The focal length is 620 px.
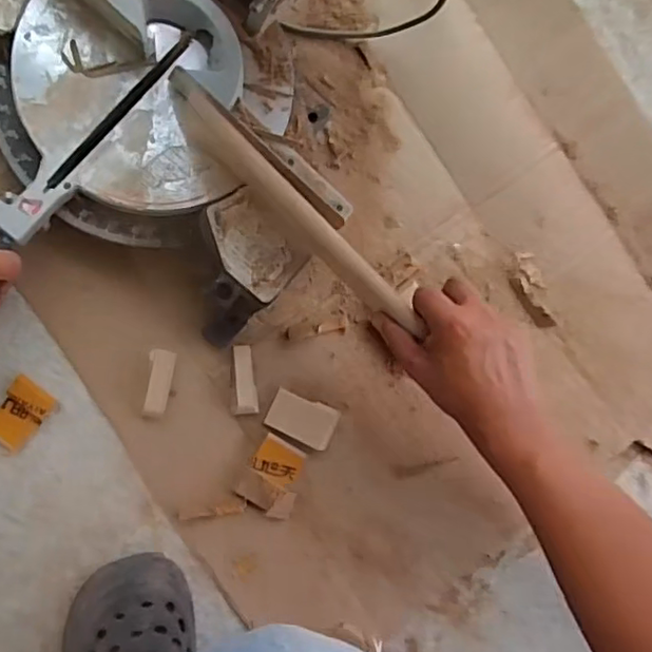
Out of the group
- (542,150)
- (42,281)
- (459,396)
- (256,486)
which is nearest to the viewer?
(459,396)

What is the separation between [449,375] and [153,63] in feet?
1.252

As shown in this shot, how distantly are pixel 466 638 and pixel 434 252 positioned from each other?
417 millimetres

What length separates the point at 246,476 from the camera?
641mm

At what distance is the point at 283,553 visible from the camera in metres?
0.649

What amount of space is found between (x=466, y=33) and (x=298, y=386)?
0.440 m

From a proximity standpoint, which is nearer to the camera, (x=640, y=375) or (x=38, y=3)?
(x=38, y=3)

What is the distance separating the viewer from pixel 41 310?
23.10 inches

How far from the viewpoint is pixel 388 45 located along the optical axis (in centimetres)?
73.6

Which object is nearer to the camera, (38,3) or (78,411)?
(38,3)

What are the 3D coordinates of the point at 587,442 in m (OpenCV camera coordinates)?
(0.284, 0.127, 0.746)

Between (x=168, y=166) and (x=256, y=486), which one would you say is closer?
(x=168, y=166)

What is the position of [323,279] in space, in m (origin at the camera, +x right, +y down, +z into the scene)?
(-0.006, -0.052, 0.680)

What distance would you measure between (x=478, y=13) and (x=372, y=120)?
0.169 m

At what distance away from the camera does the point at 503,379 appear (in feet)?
1.686

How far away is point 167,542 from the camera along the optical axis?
2.043 ft

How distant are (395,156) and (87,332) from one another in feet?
1.255

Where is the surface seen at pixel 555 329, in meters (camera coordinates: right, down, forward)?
(0.250, 0.002, 0.738)

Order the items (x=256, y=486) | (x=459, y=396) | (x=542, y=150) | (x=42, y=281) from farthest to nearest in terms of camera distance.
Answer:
(x=542, y=150)
(x=256, y=486)
(x=42, y=281)
(x=459, y=396)

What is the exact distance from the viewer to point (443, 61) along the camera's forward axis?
2.405ft

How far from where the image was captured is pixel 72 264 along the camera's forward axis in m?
0.587

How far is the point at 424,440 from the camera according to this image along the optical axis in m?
0.696

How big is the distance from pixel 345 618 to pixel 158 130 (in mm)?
519
